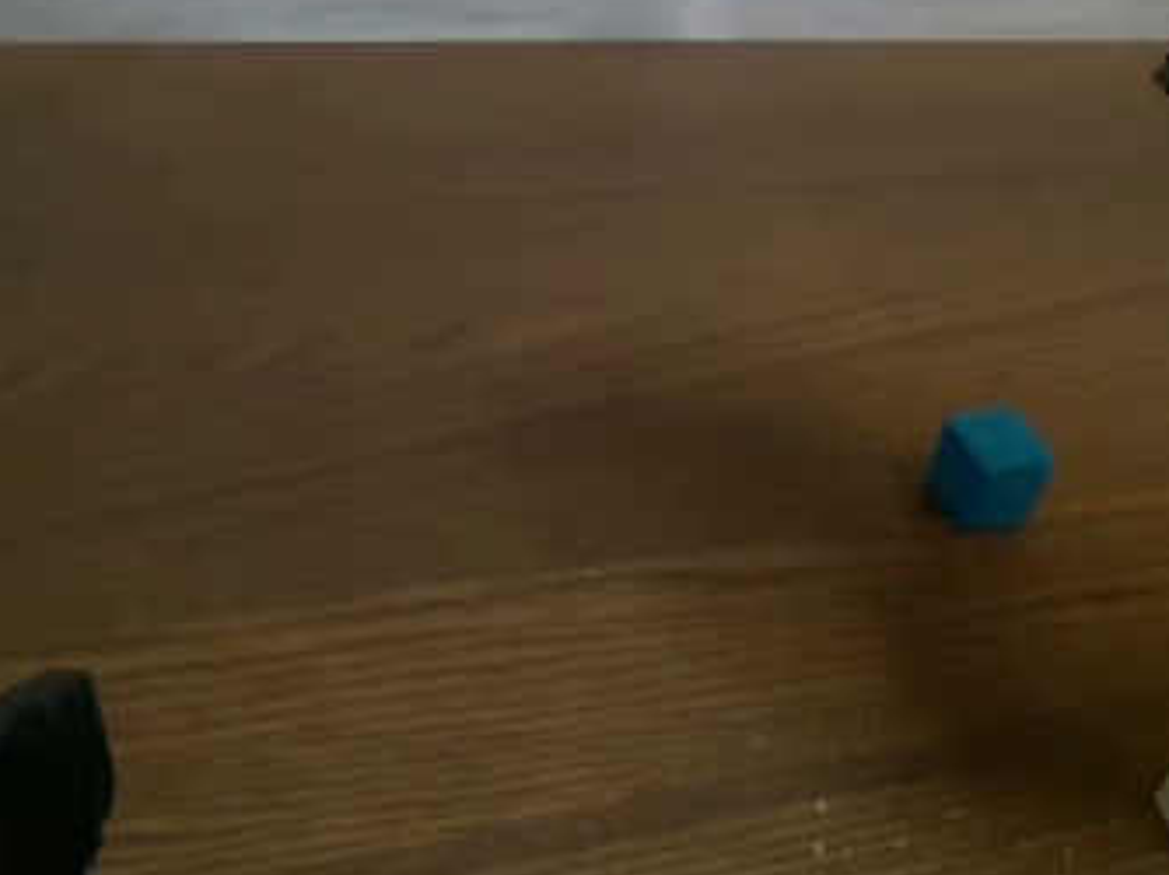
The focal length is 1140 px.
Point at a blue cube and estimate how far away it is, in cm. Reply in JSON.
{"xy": [992, 467], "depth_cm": 35.3}
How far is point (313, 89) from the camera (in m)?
0.559
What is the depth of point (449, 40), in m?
0.627
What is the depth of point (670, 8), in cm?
65.3
